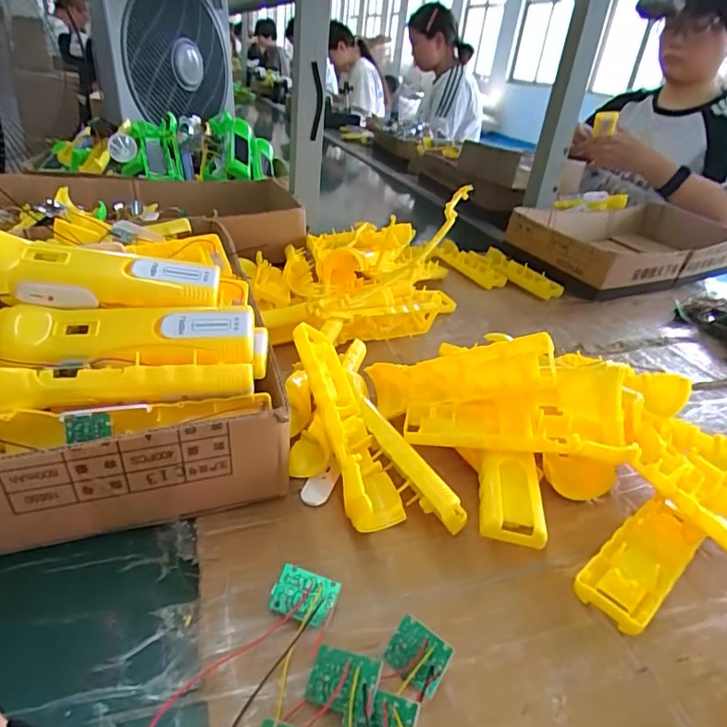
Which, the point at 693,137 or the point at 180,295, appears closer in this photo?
the point at 180,295

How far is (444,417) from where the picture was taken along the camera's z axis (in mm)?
409

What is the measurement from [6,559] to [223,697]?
16.5 centimetres

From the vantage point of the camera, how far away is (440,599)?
315 mm

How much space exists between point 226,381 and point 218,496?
7.9 cm

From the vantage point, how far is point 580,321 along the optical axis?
71.8cm

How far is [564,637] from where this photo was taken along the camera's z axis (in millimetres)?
302

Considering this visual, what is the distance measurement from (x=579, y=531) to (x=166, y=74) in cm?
109.7

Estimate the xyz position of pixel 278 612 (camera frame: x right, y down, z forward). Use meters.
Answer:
(-0.048, 0.141, 0.296)

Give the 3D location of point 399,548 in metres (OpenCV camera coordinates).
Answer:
(0.024, 0.124, 0.350)

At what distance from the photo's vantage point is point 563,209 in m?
1.02

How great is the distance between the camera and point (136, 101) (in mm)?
1000

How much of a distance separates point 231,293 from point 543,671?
1.068 ft

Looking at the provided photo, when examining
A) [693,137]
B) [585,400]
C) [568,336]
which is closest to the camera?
[585,400]

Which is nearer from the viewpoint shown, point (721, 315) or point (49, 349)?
point (49, 349)

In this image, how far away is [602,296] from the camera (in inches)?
30.68

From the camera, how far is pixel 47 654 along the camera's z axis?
276 millimetres

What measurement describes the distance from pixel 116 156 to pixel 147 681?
804 mm

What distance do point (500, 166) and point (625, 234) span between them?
351 mm

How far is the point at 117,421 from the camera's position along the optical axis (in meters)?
0.33

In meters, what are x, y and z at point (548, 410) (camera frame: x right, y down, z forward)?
(0.140, 0.035, 0.399)

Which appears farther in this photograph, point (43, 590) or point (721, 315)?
point (721, 315)

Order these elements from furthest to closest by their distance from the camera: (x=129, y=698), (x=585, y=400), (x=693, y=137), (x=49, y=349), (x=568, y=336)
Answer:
(x=693, y=137)
(x=568, y=336)
(x=585, y=400)
(x=49, y=349)
(x=129, y=698)
